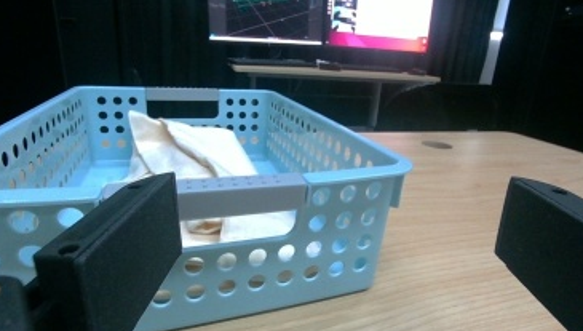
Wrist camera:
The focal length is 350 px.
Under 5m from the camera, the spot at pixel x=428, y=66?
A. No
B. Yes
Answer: B. Yes
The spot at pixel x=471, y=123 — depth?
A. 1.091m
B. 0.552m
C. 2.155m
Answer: A. 1.091m
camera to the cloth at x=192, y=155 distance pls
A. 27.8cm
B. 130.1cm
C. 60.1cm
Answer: A. 27.8cm
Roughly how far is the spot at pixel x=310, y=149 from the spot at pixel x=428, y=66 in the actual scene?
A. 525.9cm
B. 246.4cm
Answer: B. 246.4cm
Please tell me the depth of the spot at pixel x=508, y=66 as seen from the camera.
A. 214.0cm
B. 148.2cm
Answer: B. 148.2cm
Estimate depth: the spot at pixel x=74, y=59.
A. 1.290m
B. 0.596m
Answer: A. 1.290m
